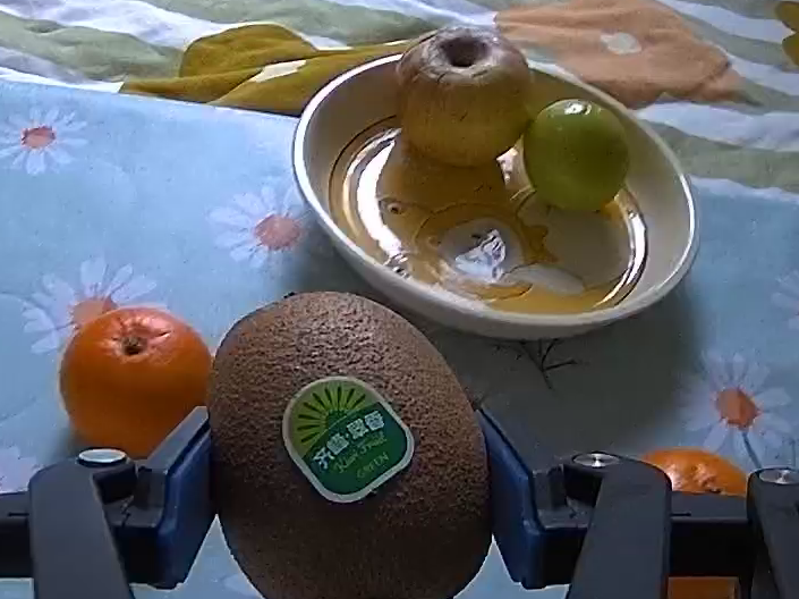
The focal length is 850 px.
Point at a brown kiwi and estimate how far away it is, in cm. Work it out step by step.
Pixel: (349, 458)
Edge pixels: (213, 473), (484, 450)
Size in the image = √((484 - 213)² + (473 - 450)²) = 272 px
Actual size ≈ 4.2 cm
Depth = focal length · actual size / size in the image = 850 · 4.2 / 272 = 13.1 cm
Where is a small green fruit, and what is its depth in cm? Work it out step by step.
Pixel: (576, 154)
Edge pixels: (575, 100), (575, 212)
Size in the image = 212 - 100 = 112 px
Actual size ≈ 5.4 cm
Depth = focal length · actual size / size in the image = 850 · 5.4 / 112 = 41.0 cm
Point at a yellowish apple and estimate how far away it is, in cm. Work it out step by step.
Pixel: (462, 106)
Edge pixels: (465, 27), (465, 168)
Size in the image = 168 - 27 = 141 px
Actual size ≈ 7.1 cm
Depth = focal length · actual size / size in the image = 850 · 7.1 / 141 = 42.8 cm
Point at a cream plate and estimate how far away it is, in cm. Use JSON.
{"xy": [672, 242], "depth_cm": 38.2}
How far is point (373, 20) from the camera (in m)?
0.900
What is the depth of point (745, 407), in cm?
34.5
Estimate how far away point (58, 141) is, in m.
0.424
